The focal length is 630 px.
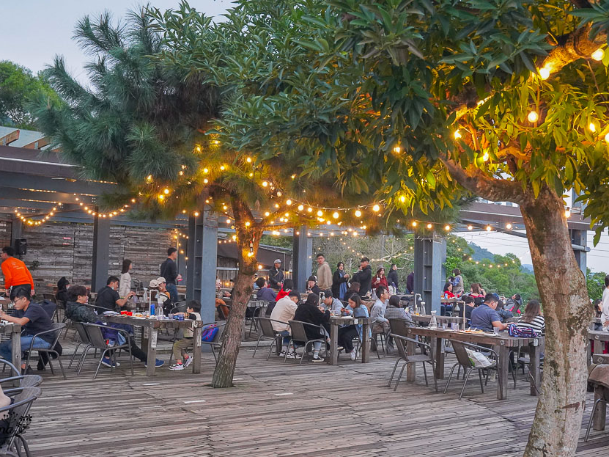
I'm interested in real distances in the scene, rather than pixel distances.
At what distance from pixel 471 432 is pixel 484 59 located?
4.34 m

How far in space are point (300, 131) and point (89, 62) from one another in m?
5.09

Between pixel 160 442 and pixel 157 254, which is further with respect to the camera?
pixel 157 254

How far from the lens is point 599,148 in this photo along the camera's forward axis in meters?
3.37

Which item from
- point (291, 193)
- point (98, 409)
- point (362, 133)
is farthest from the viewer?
point (291, 193)

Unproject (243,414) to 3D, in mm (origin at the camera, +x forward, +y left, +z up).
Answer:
(6398, 616, -1879)

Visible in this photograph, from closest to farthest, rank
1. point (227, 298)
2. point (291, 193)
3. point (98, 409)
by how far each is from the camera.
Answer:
point (98, 409) → point (291, 193) → point (227, 298)

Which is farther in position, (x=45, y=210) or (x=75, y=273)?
(x=75, y=273)

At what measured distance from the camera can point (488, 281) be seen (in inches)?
912

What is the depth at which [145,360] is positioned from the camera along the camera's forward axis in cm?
959

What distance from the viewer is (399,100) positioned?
263 centimetres

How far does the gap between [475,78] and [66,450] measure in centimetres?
414

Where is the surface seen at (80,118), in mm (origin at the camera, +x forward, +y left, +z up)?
(7738, 2741, 1344)

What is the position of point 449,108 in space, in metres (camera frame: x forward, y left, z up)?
(3.25, -0.75, 0.62)

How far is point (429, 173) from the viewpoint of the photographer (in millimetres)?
3565

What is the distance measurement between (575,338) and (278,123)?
2.15m

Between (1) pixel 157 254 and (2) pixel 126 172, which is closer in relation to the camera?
(2) pixel 126 172

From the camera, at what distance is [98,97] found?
25.3 feet

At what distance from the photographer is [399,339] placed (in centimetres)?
831

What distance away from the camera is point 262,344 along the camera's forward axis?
12.8 metres

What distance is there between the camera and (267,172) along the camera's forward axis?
745cm

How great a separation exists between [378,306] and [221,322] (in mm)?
3125

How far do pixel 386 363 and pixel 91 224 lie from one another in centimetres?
1414
